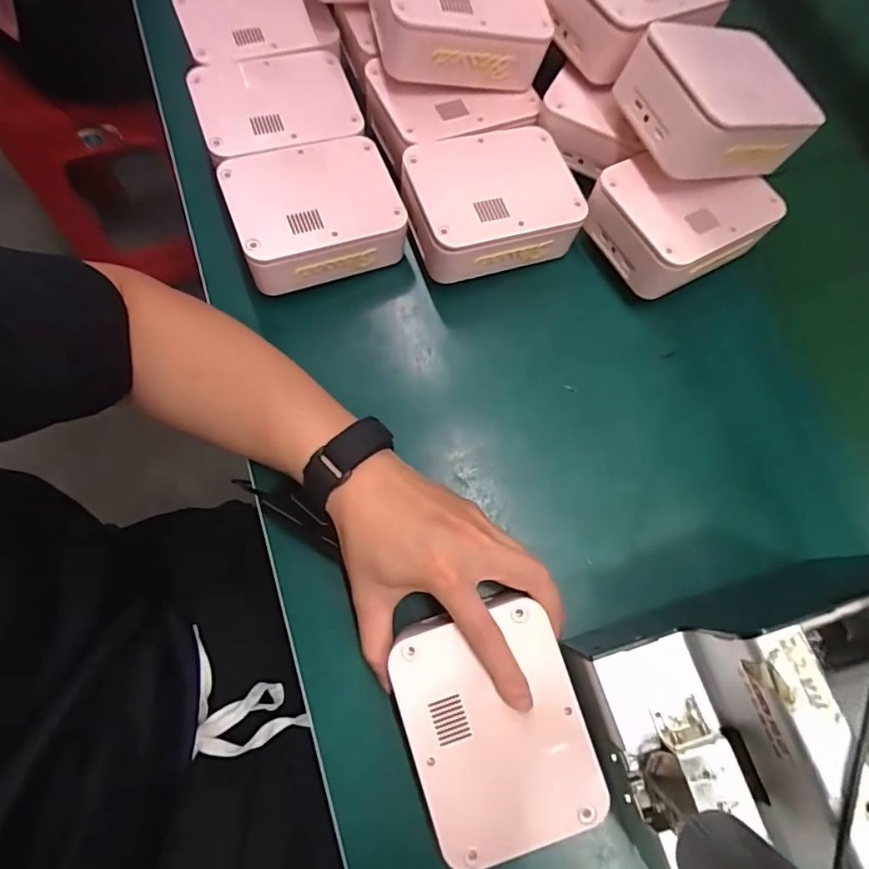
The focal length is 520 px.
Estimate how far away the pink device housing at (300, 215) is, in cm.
42.1
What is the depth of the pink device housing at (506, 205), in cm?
42.1
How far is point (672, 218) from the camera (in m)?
0.39
